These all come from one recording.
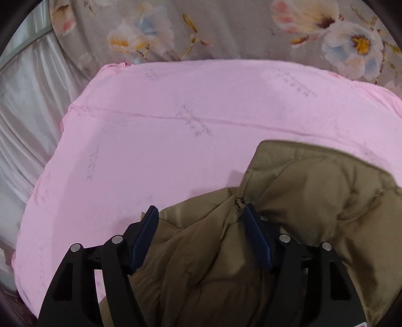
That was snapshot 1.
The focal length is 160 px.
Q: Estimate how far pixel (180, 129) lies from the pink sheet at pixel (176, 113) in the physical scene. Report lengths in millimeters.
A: 44
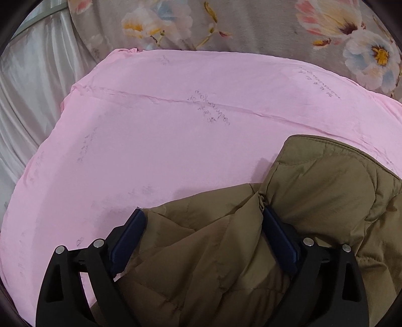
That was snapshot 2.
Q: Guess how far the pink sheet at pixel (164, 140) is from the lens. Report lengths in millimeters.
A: 198
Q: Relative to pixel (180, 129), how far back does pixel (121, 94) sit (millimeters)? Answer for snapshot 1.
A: 76
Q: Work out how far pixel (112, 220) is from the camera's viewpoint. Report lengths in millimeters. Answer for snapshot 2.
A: 142
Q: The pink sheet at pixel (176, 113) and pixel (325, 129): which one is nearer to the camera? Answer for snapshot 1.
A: pixel (325, 129)
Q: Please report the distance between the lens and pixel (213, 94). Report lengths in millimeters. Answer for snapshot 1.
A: 279
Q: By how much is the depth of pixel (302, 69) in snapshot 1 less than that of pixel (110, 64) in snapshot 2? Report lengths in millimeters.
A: 92
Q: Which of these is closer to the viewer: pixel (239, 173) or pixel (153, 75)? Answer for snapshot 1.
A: pixel (239, 173)
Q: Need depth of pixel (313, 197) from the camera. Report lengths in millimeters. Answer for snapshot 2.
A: 92
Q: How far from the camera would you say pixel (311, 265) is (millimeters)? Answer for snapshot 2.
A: 48
